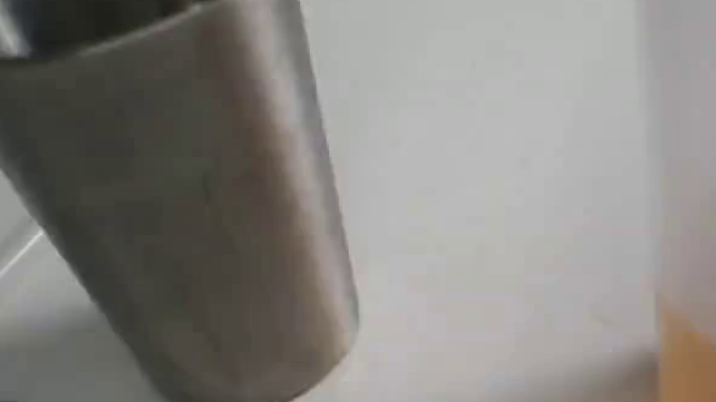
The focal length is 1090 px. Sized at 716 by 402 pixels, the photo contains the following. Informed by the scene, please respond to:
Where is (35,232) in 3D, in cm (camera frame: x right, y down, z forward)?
(-10.1, 1.0, 36.1)

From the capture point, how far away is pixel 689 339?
0.659 ft

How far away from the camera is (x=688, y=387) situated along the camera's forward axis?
0.702 ft

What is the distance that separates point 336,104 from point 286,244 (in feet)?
0.508

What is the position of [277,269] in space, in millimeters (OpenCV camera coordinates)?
(-18, 16, 252)

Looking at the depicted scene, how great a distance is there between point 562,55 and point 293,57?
0.631 ft

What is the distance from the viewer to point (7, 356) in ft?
1.048

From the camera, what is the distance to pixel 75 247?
9.39 inches

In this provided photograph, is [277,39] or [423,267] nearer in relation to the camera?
[277,39]

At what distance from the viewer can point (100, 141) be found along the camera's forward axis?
213mm

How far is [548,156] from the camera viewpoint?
35.3 cm

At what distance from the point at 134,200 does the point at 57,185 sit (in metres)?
0.014

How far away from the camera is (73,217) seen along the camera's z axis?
229 mm

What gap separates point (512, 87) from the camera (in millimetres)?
389

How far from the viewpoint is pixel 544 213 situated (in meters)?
0.330

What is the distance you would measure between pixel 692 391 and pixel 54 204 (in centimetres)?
13.3

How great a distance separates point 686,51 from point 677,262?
0.046 metres

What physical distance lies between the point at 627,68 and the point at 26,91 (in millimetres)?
238

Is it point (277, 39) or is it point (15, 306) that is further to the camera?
point (15, 306)

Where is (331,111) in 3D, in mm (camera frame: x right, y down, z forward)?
(-9, -32, 394)
